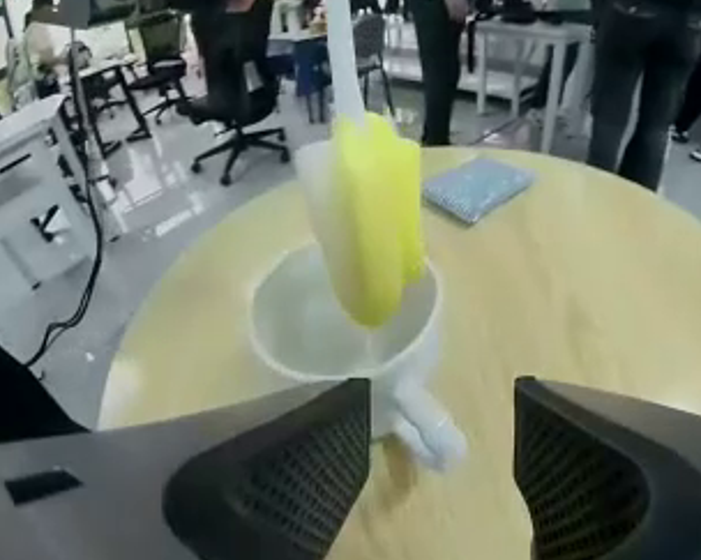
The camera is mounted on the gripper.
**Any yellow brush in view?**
yes

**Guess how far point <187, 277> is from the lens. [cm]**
36 centimetres

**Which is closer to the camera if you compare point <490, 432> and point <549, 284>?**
point <490, 432>

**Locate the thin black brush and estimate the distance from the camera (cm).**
not in the image

